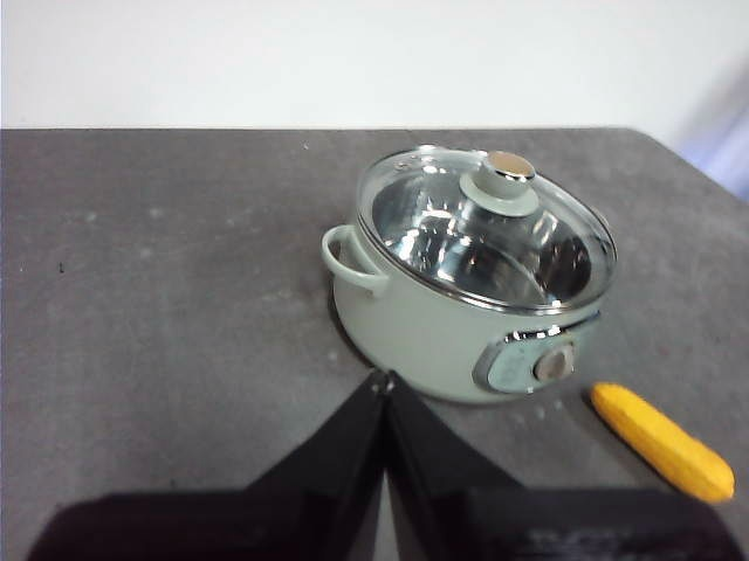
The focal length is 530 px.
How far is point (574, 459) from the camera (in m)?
0.469
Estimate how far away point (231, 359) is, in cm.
47.2
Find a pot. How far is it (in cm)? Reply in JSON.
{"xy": [469, 300], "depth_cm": 38.7}
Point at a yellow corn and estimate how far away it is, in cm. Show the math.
Pixel: (674, 452)
Endpoints: (647, 461), (675, 424)
Size in the image = √((675 - 647)² + (461 - 424)²) = 46 px
Physical size ≈ 4.0 cm
Depth = focal length · physical size / size in the image = 530 · 4.0 / 46 = 46.1 cm
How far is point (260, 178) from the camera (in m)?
0.691
